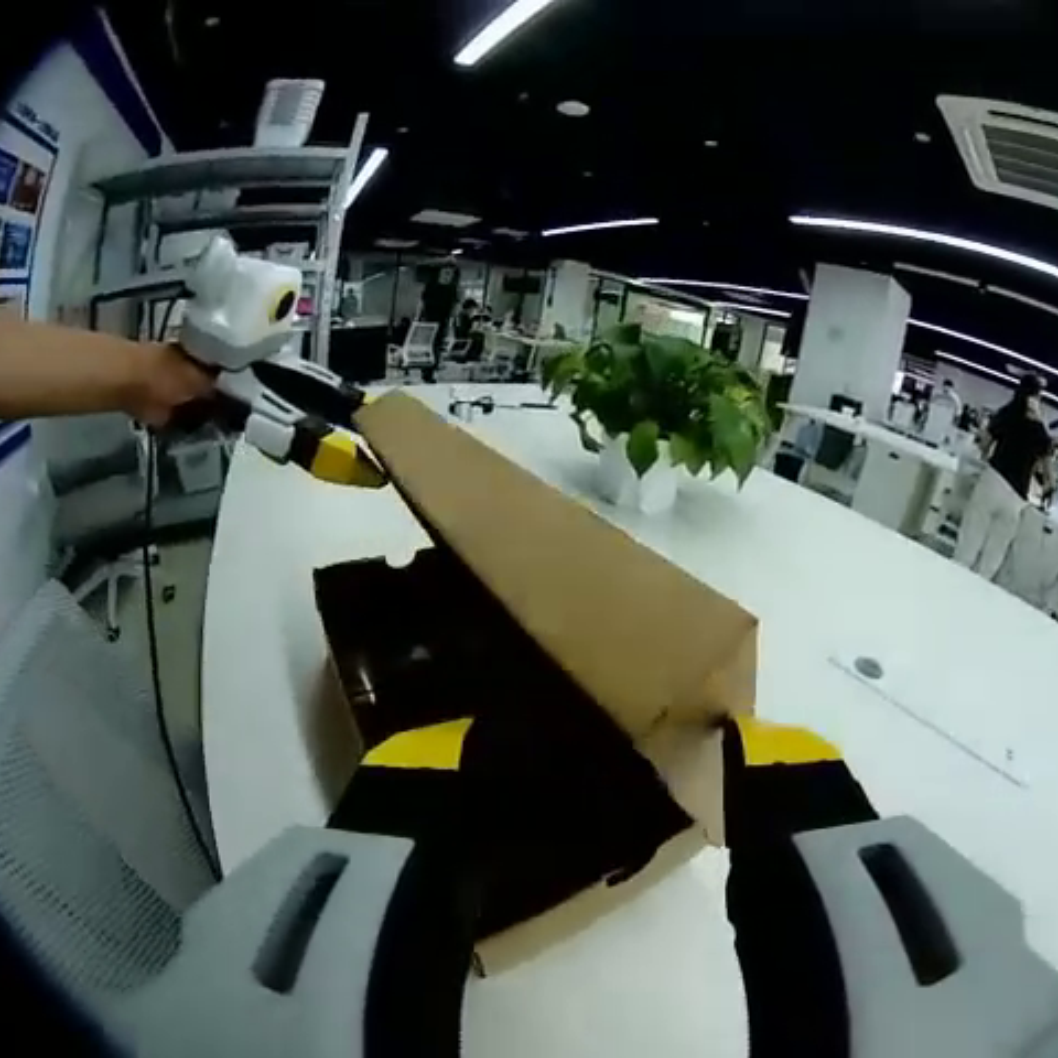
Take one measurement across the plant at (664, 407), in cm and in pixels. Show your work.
True size ~ 34.4 cm
Edge pixels: (558, 355), (757, 454)
Size in pixels = sqrt((757 - 558)**2 + (454 - 355)**2) = 222 px
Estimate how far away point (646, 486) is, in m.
0.739
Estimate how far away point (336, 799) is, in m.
0.226
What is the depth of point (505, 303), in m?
6.241
